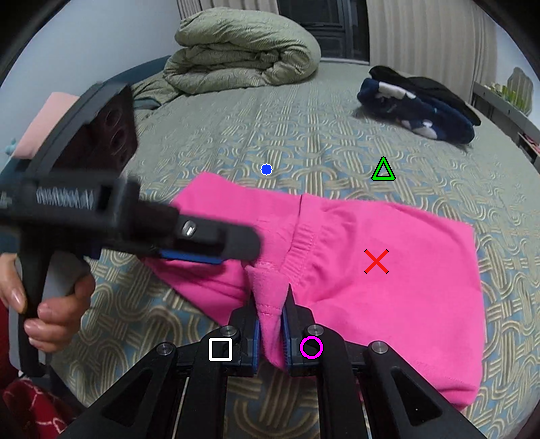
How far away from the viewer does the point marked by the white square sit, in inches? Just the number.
2.8
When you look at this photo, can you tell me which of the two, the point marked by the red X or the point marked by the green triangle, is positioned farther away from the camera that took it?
point marked by the green triangle
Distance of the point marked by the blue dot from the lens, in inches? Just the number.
12.7
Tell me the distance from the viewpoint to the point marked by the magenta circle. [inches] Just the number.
2.9
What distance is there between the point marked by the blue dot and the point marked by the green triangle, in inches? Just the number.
7.3
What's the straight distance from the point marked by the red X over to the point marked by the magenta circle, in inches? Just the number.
3.7
